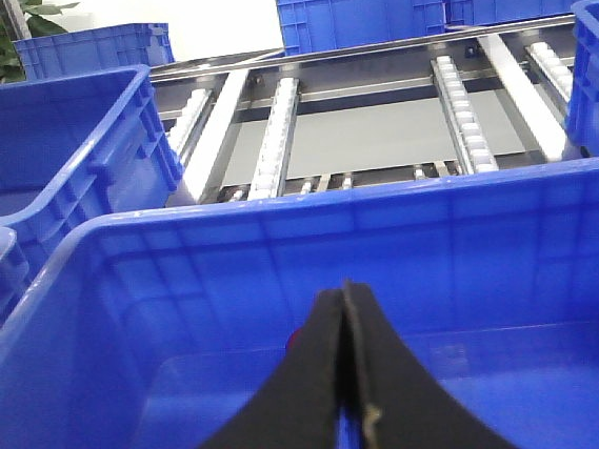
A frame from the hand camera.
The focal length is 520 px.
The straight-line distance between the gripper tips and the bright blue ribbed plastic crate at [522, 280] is 34 cm.
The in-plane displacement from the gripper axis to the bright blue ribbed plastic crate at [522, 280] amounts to 15 cm to the right and 15 cm down.
